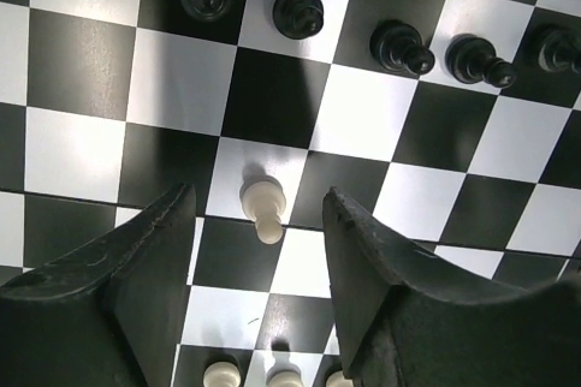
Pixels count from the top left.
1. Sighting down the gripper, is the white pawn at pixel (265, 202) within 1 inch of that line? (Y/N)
Y
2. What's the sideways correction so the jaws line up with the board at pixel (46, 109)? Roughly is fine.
left 7 centimeters
